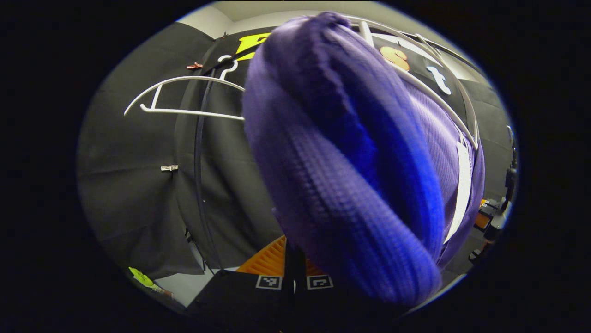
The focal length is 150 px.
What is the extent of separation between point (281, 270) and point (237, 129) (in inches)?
22.93

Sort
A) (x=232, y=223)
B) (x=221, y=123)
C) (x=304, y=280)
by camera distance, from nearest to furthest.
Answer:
(x=304, y=280) < (x=221, y=123) < (x=232, y=223)

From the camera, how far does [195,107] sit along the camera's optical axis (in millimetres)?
597

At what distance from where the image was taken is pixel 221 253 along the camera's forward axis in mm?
736

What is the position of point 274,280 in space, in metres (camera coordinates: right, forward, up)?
(-0.012, 0.063, -0.075)

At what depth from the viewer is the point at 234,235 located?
0.680 metres

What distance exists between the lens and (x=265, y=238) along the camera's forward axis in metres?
0.675

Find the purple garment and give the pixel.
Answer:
(351, 175)

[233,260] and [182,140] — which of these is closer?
[182,140]

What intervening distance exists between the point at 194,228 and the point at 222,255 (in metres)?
0.286

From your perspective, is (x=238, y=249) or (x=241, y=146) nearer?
(x=241, y=146)

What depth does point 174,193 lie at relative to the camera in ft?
1.952

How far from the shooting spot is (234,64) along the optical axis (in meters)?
0.239

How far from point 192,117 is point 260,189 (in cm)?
51.2

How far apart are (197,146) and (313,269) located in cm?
34.4

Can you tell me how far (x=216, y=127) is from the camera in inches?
21.14

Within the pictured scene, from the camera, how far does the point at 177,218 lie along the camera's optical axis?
0.614 meters

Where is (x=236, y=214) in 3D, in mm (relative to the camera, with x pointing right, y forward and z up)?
(-281, 639, -250)
